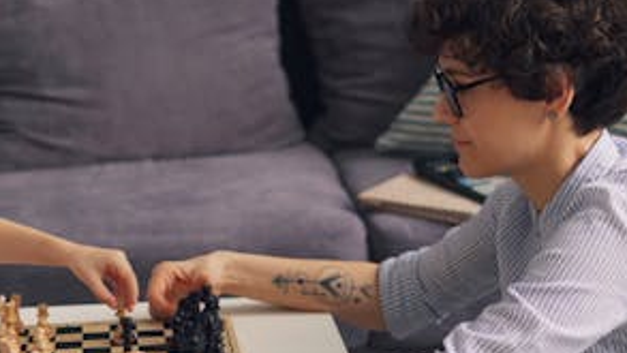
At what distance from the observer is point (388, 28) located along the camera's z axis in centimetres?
310

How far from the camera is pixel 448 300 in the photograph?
70.2 inches

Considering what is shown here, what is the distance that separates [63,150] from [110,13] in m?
0.26

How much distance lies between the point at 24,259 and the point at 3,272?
609 mm

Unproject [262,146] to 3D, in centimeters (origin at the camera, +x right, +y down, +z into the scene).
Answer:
(-9, -6, 310)

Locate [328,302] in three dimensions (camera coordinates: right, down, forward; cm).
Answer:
(2, 13, 180)

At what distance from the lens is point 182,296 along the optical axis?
1757 millimetres

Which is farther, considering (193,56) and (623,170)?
(193,56)

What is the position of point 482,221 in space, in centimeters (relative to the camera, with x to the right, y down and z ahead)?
(17, 5, 176)

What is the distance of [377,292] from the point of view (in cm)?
181

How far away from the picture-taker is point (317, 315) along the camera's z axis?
180 centimetres

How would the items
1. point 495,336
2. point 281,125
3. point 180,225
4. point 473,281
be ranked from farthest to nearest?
point 281,125, point 180,225, point 473,281, point 495,336

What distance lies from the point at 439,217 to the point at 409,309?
850mm

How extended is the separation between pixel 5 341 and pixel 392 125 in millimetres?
1534

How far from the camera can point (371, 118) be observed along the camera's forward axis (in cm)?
312

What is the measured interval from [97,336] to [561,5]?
0.58 meters

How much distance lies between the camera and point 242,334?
5.72 feet

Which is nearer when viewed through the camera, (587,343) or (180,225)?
(587,343)

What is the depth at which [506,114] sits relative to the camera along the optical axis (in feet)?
5.13

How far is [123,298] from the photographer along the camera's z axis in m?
1.77

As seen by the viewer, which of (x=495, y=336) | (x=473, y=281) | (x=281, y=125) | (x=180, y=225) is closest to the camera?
(x=495, y=336)

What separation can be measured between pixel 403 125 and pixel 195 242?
0.59m
